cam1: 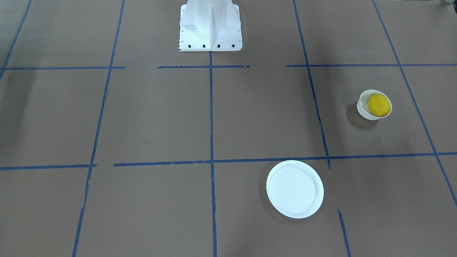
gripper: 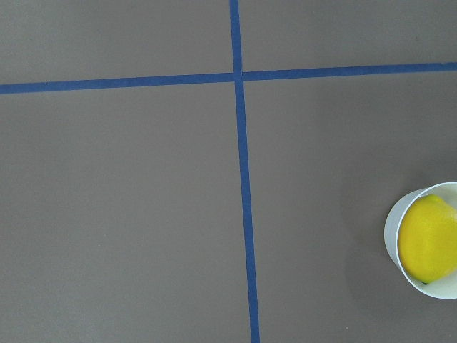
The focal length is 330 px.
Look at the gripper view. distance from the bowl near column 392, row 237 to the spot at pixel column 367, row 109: 0.142 metres
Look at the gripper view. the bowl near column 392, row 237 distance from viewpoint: 0.354 metres
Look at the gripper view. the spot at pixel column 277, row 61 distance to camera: 0.366 metres
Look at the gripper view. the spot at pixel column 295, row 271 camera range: 0.376 metres
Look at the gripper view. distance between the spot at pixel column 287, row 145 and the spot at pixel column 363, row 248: 0.146 metres
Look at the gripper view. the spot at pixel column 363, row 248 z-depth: 0.379 metres
